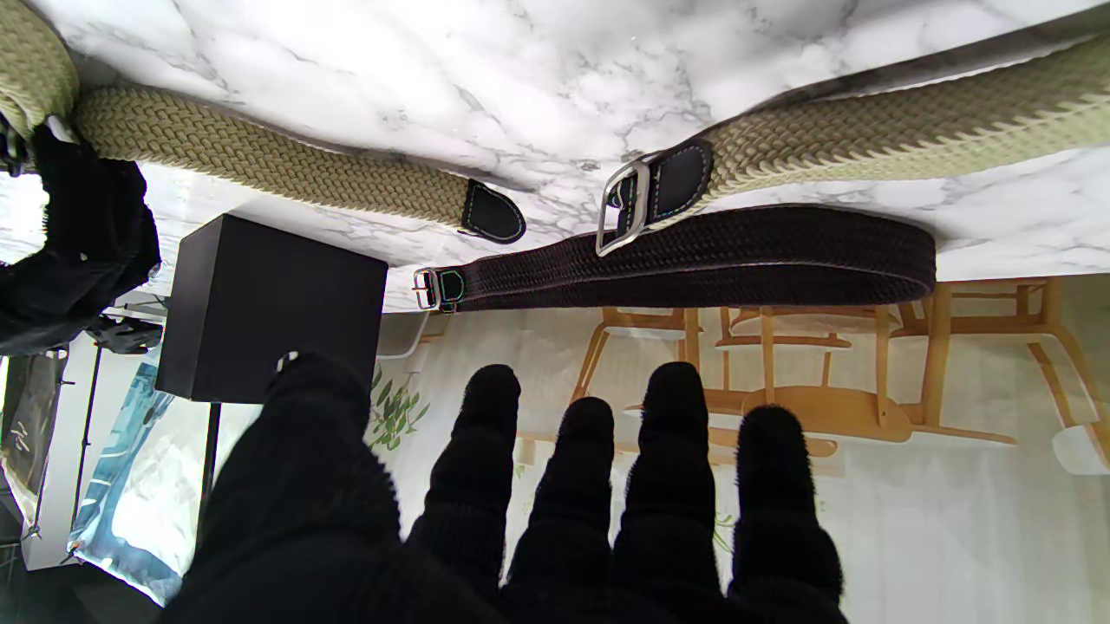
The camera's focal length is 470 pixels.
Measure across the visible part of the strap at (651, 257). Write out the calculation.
Physical span ≈ 32.7 cm
Opposite edges: (477, 260), (935, 253)
Span in the image = sqrt((935 - 477)^2 + (260 - 253)^2) = 458 px
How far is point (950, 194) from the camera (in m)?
0.235
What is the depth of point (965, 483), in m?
0.499
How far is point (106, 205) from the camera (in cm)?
21.2
